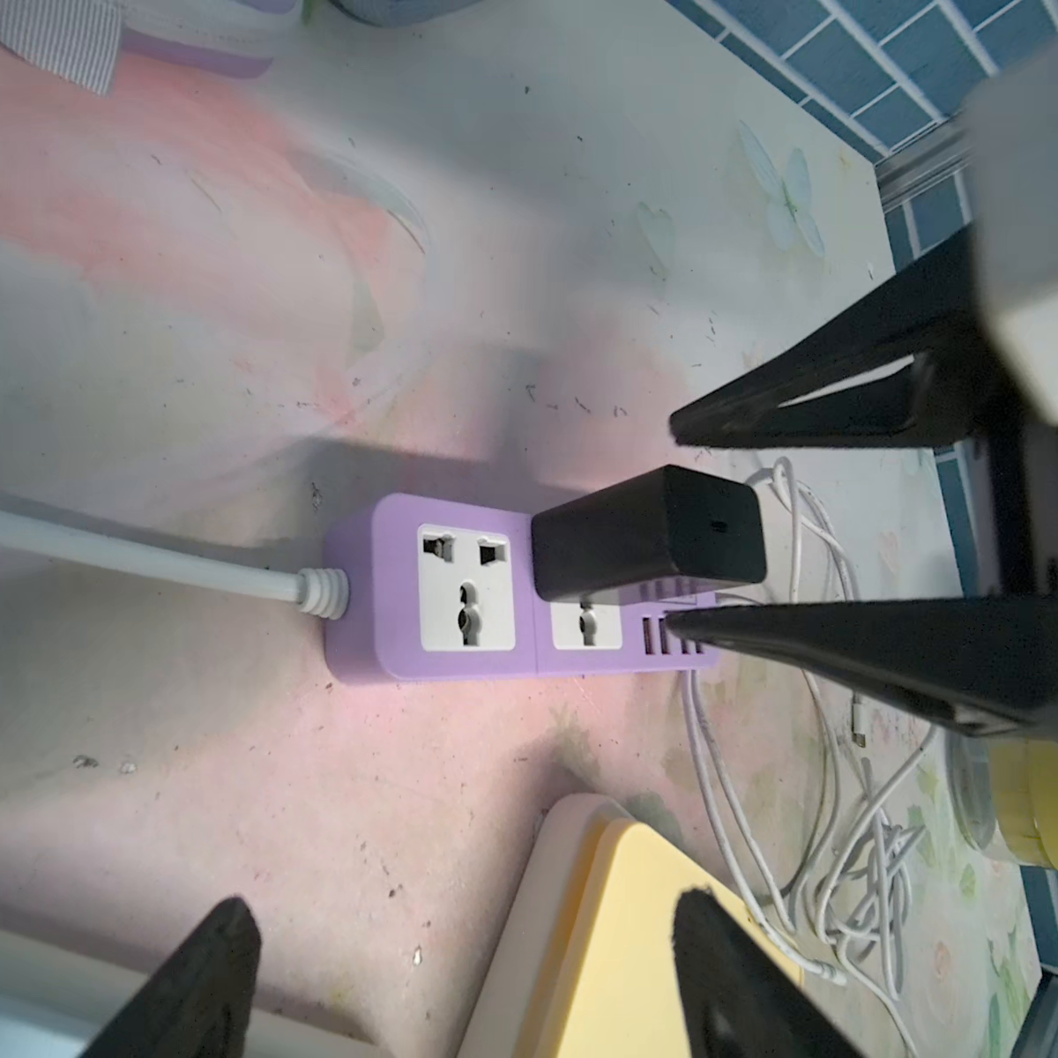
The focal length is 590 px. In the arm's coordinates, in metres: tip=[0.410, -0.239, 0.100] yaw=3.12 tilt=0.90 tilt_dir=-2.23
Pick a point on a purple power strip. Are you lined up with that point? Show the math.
Purple power strip: pixel (373, 644)
Spot straight below the gripper: (282, 824)
Gap right in the picture ≈ 0.010 m
Gap up in the picture ≈ 0.042 m
Picture right, in the arm's axes = (cos(yaw), sin(yaw)) = (cos(3.12), sin(3.12)) = (-1.000, 0.022)
Picture up, in the arm's axes = (-sin(yaw), cos(yaw)) = (-0.022, -1.000)
Move = gap right × picture right + gap up × picture up = 0.010 × (-1.000, 0.022) + 0.042 × (-0.022, -1.000) = (-0.011, -0.042) m
Goal = tip + move = (0.410, -0.239) + (-0.011, -0.042) = (0.399, -0.281) m
Length of the move = √((-0.011)² + (-0.042)²) = 0.043 m
Lined up (within 0.02 m)? 0.043 ≥ 0.02, so no
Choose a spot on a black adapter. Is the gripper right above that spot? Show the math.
Black adapter: pixel (655, 538)
Spot straight below the gripper: (282, 824)
Gap right in the picture ≈ 0.066 m
Gap up in the picture ≈ 0.067 m
Picture right, in the arm's axes = (cos(yaw), sin(yaw)) = (cos(3.12), sin(3.12)) = (-1.000, 0.022)
Picture up, in the arm's axes = (-sin(yaw), cos(yaw)) = (-0.022, -1.000)
Move = gap right × picture right + gap up × picture up = 0.066 × (-1.000, 0.022) + 0.067 × (-0.022, -1.000) = (-0.067, -0.066) m
Goal = tip + move = (0.410, -0.239) + (-0.067, -0.066) = (0.343, -0.305) m
Length of the move = √((-0.067)² + (-0.066)²) = 0.094 m
Lined up (within 0.02 m)? 0.094 ≥ 0.02, so no
